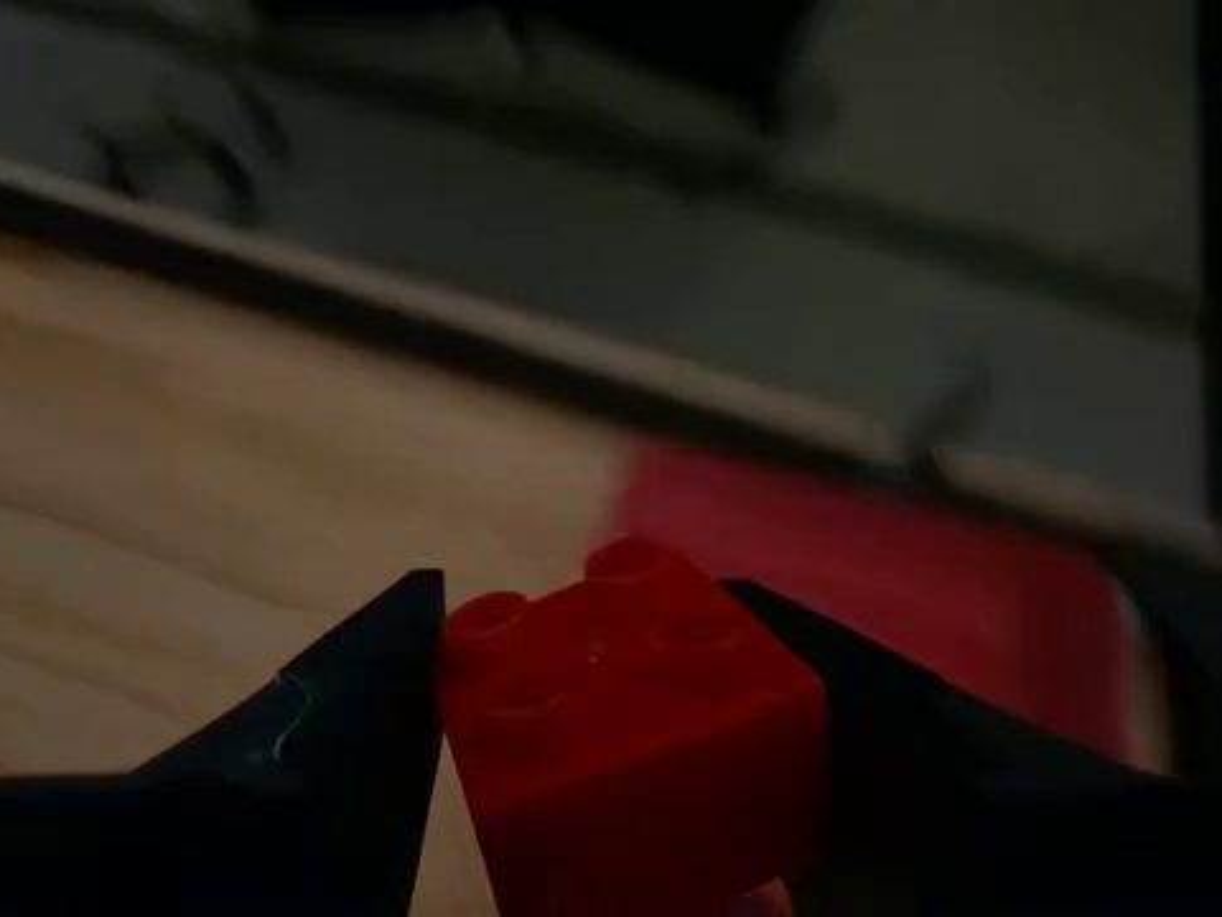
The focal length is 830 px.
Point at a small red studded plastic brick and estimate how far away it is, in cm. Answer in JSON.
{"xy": [635, 711], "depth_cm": 7.6}
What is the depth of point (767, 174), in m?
1.631
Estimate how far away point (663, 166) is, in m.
1.633
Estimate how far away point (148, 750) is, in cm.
32.6
